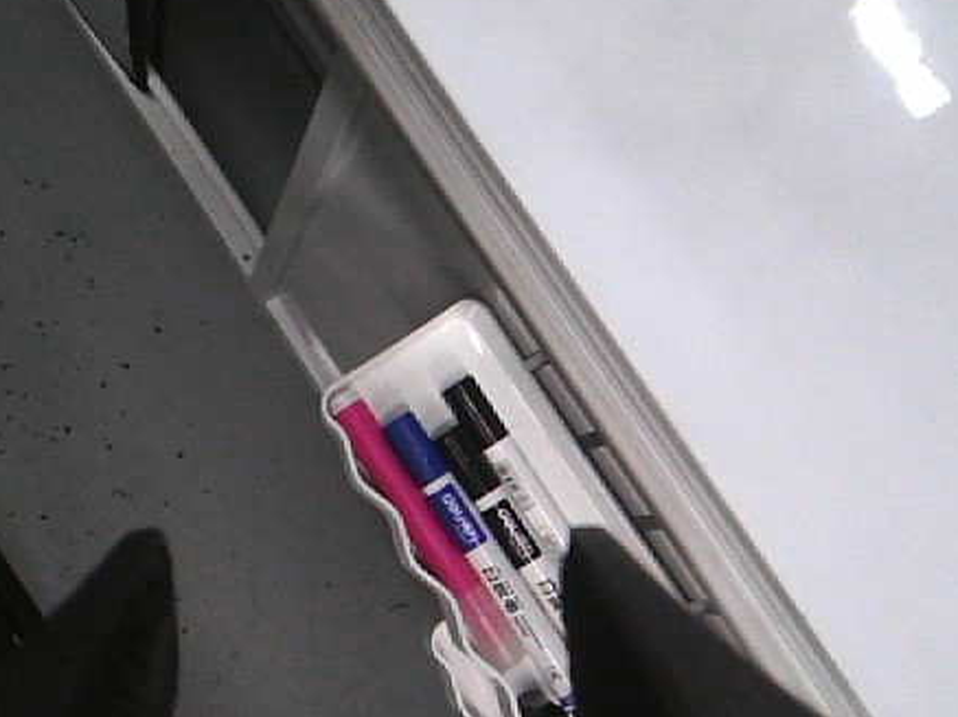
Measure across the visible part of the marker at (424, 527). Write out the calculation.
Physical size: about 13.5 cm
Opposite edges: (339, 391), (513, 668)
Size in the image = sqrt((513 - 339)^2 + (668 - 391)^2) = 327 px
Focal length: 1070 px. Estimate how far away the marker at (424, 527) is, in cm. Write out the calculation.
Depth = focal length * physical size / size in the image = 1070 * 13.5 / 327 = 44.2 cm
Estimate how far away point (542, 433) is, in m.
0.453
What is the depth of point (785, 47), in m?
0.270
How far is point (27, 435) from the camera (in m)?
1.052
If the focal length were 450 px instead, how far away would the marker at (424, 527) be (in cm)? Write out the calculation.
Depth = focal length * physical size / size in the image = 450 * 13.5 / 327 = 18.6 cm
